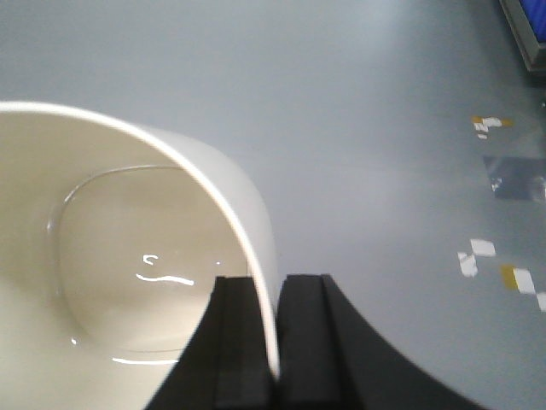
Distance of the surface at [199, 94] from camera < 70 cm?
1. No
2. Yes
1
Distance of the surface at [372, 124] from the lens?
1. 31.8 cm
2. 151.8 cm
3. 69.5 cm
2
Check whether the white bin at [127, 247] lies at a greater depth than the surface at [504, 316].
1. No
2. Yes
1
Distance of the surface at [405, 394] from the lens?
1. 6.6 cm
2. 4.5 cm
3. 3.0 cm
1
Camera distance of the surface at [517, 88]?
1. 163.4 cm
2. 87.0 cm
1
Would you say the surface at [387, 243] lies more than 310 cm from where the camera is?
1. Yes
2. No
2
